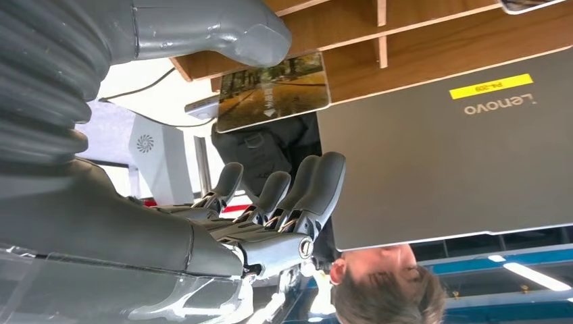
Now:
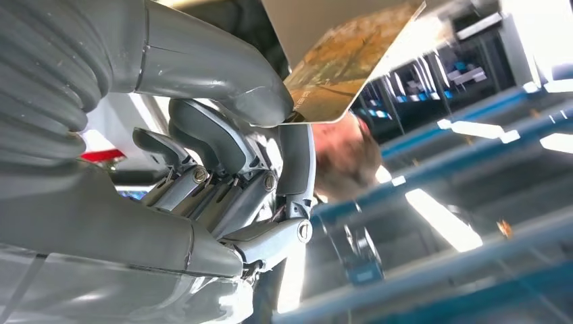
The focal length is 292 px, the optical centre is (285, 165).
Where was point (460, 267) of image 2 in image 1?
out of view
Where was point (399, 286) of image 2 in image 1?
out of view
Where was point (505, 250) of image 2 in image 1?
out of view
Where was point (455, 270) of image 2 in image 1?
out of view
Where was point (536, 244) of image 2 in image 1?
out of view
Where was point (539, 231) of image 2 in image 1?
out of view
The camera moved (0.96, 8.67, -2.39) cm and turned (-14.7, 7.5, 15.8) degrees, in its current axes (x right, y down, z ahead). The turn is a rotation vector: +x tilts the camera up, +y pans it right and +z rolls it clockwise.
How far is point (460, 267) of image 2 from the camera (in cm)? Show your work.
Match in image 1: out of view, so can't triangulate
Depth ≈ 223.5 cm
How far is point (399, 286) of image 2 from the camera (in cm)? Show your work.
Match in image 1: out of view, so can't triangulate
Depth ≈ 230.2 cm
